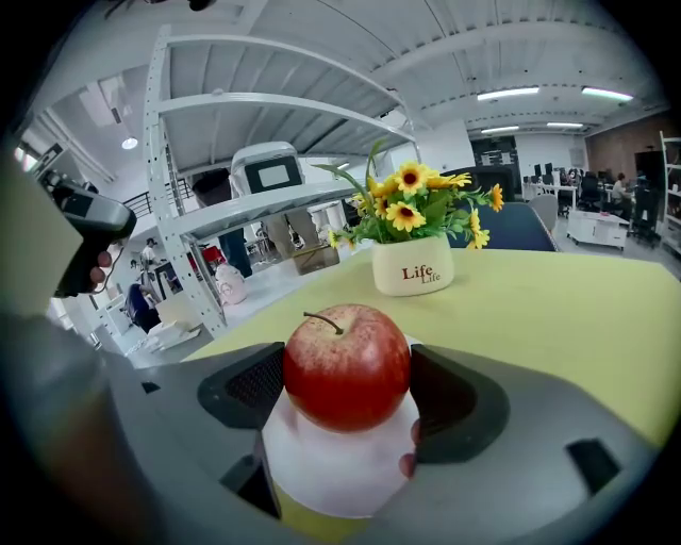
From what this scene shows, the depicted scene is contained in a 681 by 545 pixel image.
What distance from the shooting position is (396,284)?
0.717ft

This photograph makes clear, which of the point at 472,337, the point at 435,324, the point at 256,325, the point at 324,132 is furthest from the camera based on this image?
the point at 324,132

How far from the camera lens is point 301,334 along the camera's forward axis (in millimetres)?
82

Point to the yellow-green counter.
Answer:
[580,309]

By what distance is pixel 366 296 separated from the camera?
0.251 meters

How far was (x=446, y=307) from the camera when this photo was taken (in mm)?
177

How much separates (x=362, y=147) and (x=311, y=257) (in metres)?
1.316

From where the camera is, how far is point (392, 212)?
150mm

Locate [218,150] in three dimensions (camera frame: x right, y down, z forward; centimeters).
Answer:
(-71.8, -66.8, 65.4)

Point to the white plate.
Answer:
[319, 474]

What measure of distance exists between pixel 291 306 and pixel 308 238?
1.262 meters

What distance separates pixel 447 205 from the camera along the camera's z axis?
0.167m

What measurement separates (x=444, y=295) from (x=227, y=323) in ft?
2.089

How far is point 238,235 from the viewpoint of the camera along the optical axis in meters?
1.105

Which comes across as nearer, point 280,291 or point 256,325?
point 256,325

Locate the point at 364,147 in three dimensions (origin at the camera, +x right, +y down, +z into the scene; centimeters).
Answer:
(19.3, -116.9, 134.6)

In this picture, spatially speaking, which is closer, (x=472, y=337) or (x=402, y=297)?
(x=472, y=337)

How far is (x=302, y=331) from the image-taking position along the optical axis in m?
0.084

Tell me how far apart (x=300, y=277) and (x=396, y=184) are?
2.121 feet
